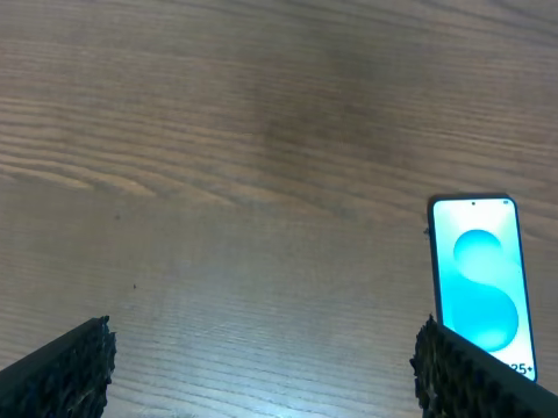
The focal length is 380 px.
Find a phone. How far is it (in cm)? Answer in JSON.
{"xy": [474, 224], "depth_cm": 32.6}
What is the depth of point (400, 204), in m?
0.339
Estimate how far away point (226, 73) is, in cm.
36.3
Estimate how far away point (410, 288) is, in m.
0.327
